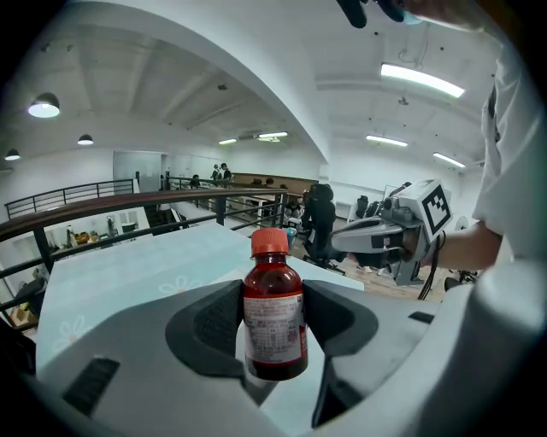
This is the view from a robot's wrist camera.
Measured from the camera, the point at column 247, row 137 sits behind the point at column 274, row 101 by 3.64 m.
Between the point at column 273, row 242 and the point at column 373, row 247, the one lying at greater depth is the point at column 373, row 247.
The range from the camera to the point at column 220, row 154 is 6.55 m.
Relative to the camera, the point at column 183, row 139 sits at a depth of 4.86 m.
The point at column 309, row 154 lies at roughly 4.98 m from the camera.
